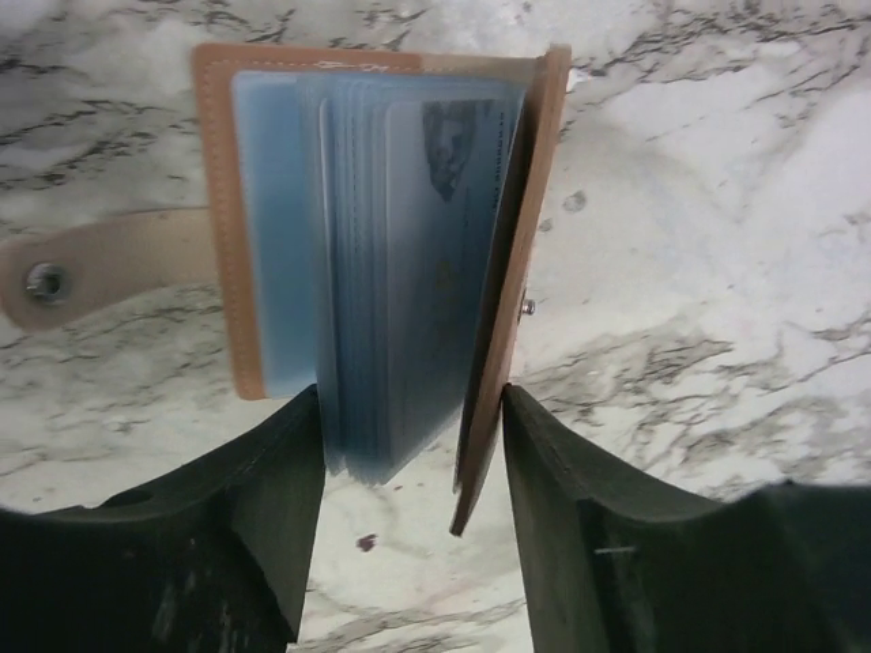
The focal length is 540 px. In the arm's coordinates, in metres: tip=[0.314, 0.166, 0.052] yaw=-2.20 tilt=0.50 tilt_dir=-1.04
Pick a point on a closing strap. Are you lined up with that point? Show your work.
Closing strap: at (116, 248)
Going straight down, the gripper lands at: (418, 400)
Offset right in the image ≈ -0.079 m
Offset up in the image ≈ 0.040 m
Image right, in the arm's axes = (cos(yaw), sin(yaw)) = (cos(-2.20), sin(-2.20)) = (-0.589, -0.808)
Image up, in the arm's axes = (-sin(yaw), cos(yaw)) = (0.808, -0.589)
Move = offset right × image right + offset up × image up = -0.079 × (-0.589, -0.808) + 0.040 × (0.808, -0.589) = (0.079, 0.040) m
Goal = tip + move = (0.314, 0.166) + (0.079, 0.040) = (0.393, 0.206) m
Distance to move = √(0.079² + 0.040²) = 0.089 m
Lined up (within 0.02 m)? 0.089 ≥ 0.02, so no
